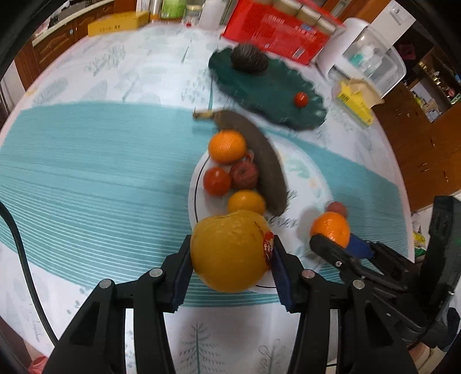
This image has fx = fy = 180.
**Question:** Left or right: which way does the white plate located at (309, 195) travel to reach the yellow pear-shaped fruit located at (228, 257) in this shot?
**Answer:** left

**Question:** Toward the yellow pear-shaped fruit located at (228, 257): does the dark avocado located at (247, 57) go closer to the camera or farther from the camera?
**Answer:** closer

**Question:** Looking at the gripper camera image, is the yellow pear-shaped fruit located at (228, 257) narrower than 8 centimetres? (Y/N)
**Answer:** Y

